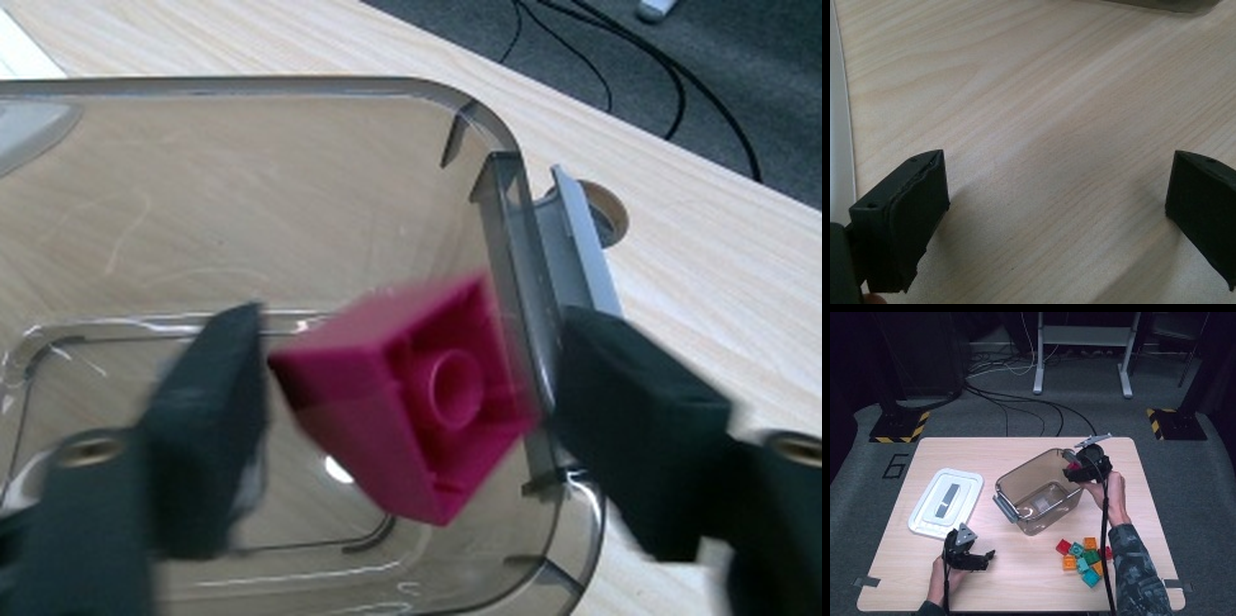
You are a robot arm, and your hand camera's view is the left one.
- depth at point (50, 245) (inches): 8.8
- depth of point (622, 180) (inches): 13.8
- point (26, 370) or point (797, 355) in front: point (26, 370)
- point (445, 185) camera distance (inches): 7.8
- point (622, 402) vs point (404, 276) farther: point (404, 276)
